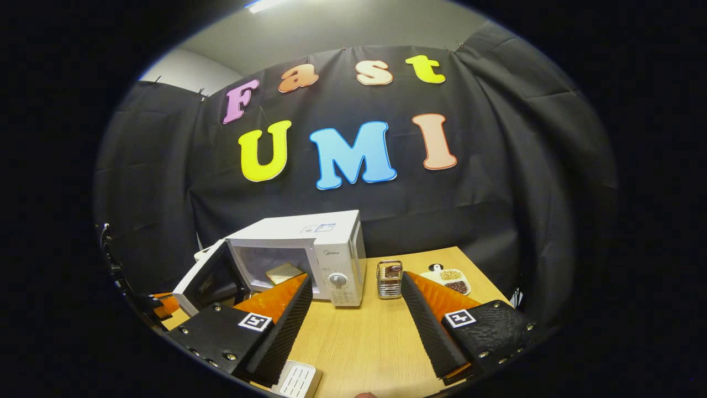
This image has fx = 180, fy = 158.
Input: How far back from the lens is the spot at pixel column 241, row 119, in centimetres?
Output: 74.5
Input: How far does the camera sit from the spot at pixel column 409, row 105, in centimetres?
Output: 68.4
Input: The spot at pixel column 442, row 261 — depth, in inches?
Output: 22.7
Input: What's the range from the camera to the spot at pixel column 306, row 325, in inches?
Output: 13.4
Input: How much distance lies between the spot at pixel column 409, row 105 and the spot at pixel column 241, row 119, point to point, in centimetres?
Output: 90.0
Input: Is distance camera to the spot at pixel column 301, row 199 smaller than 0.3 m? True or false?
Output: False.
